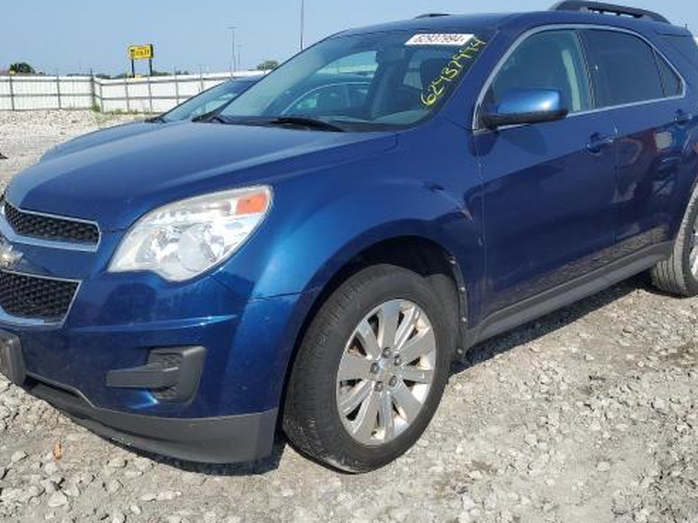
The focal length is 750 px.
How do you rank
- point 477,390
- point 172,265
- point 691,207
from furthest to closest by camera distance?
point 691,207, point 477,390, point 172,265

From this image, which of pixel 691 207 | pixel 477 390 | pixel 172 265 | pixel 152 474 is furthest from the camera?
pixel 691 207

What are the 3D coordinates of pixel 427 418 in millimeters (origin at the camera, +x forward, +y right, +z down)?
(3127, 326, 650)

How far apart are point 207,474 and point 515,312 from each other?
1.55 metres

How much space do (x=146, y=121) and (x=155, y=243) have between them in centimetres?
259

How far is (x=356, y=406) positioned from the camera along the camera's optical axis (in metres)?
2.83

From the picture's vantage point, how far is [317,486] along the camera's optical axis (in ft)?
9.53

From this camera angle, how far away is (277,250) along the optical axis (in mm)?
2481

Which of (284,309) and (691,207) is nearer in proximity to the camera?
(284,309)

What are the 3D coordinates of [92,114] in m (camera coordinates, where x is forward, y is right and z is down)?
(32.73, -11.16, -6.44)

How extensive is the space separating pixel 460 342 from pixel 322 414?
2.84 feet

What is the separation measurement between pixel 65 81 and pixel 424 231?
121ft

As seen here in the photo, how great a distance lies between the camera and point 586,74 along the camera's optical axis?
3.96 meters

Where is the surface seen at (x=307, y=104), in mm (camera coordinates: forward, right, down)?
(3654, -205, -771)

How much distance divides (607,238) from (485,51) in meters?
1.27

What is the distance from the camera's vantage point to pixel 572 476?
9.77 ft

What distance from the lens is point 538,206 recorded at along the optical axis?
11.2 ft

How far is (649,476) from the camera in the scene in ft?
9.73

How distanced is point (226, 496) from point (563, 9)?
3235 millimetres

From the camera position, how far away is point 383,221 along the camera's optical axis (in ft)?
8.99

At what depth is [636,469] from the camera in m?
3.02

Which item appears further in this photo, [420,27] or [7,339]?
[420,27]

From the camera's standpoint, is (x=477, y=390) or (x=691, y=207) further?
(x=691, y=207)
